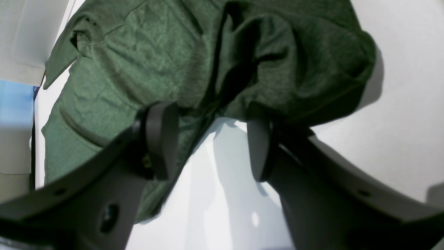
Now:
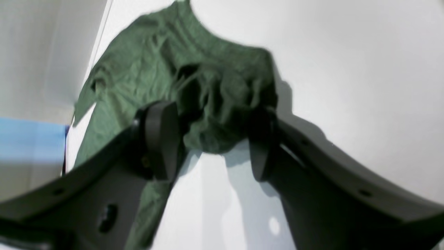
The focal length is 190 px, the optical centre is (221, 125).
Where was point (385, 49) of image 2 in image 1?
out of view
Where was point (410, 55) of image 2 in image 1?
out of view
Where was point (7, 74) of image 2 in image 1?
out of view
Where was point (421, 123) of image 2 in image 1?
out of view
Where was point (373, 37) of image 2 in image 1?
out of view
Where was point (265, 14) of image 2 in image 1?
out of view
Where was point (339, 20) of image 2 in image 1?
out of view
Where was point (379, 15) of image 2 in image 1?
out of view
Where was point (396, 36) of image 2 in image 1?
out of view
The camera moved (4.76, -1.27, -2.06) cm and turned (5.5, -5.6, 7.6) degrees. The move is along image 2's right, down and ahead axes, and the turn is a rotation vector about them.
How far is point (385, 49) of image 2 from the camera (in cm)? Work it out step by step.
Match in image 1: out of view, so can't triangulate
Depth by eye ≈ 8.9 cm
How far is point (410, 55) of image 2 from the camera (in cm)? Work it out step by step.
Match in image 1: out of view, so can't triangulate
Depth by eye ≈ 8.2 cm
